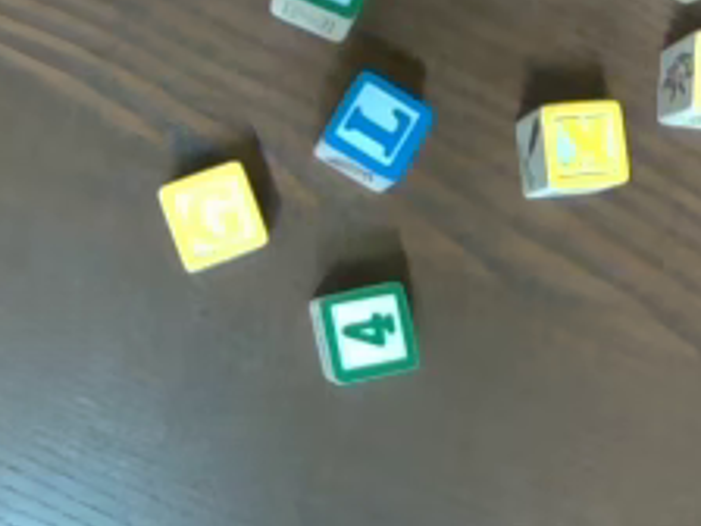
What does the yellow cube at (x=204, y=201) measure across? I need it in millimetres. Just the number.
30

